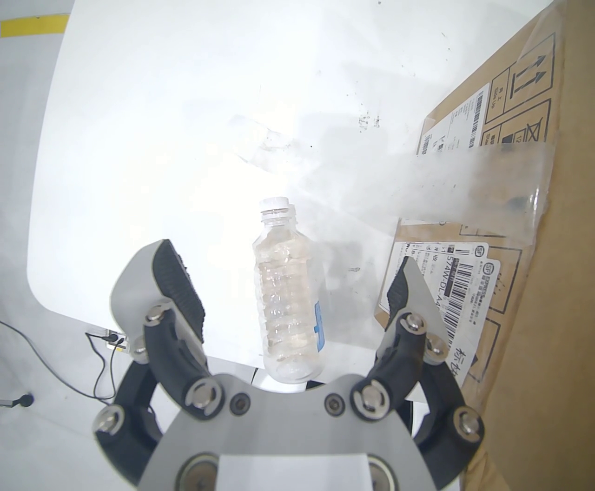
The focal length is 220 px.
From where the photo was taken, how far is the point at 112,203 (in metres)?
0.266

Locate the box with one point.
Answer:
[534,279]

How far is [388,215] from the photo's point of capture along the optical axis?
253 millimetres

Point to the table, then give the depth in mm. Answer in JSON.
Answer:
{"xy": [140, 116], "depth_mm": 254}

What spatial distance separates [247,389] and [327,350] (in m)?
0.240

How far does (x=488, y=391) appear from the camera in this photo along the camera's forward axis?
0.339 feet

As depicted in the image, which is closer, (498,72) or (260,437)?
(260,437)

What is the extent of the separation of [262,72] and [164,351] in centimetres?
29.0

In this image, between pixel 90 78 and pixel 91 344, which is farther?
pixel 91 344

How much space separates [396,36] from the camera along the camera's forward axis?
232mm

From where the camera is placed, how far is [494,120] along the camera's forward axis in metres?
0.133

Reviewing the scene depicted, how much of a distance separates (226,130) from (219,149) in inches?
0.89

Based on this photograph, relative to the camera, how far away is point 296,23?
0.236 metres

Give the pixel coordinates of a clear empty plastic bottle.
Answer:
(288,297)

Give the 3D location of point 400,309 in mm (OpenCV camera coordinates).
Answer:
(49, 27, 96)

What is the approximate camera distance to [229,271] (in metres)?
0.269

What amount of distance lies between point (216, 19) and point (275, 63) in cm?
9.0

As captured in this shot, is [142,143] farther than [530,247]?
Yes

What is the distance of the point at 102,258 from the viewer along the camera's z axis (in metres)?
0.274

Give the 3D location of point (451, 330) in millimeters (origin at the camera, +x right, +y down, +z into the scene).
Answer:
(104, 53, 139)
